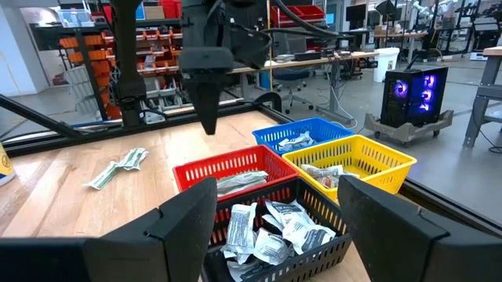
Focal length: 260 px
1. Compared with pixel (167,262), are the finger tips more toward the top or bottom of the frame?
Top.
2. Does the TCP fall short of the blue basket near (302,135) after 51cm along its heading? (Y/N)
N.
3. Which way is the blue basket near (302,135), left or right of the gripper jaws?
Right.
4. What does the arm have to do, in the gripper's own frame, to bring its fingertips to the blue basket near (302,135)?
8.1cm to the right / 9.5cm down / 34.6cm forward.
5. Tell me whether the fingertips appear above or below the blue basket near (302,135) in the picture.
Below.
